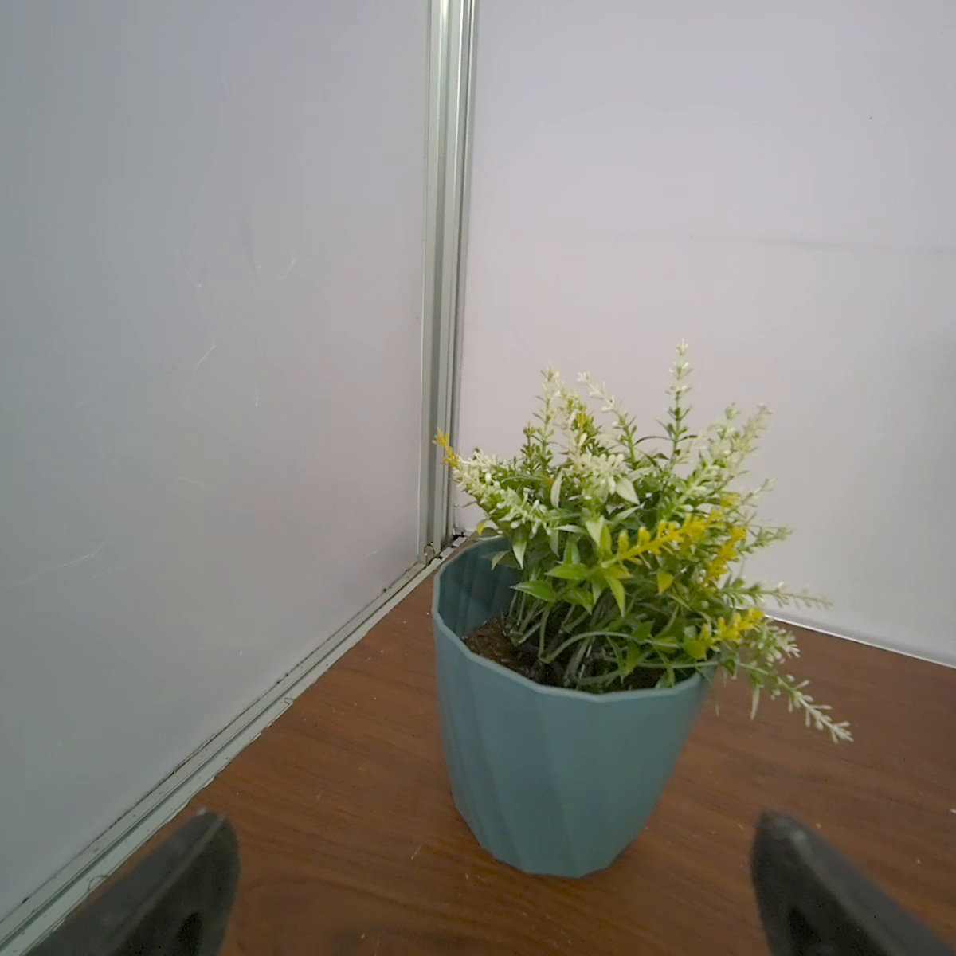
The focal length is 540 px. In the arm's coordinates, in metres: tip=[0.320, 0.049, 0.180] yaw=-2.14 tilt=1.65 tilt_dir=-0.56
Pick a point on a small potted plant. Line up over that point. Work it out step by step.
Small potted plant: pixel (550, 754)
Where the gripper would land: below the picture
Error right in the picture ~ 0.033 m
Error up in the picture ~ 0.096 m
Picture right, in the arm's axes = (cos(yaw), sin(yaw)) = (cos(-2.14), sin(-2.14)) = (-0.539, -0.842)
Picture up, in the arm's axes = (-sin(yaw), cos(yaw)) = (0.842, -0.539)
Move = error right * picture right + error up * picture up = 0.033 * (-0.539, -0.842) + 0.096 * (0.842, -0.539) = (0.063, -0.080) m
Target = tip + move = (0.320, 0.049) + (0.063, -0.080) = (0.383, -0.031) m
Distance to move = sqrt(0.063**2 + (-0.080)**2) = 0.102 m
Lined up before the move (within 0.02 m)? 0.102 >= 0.02, so no
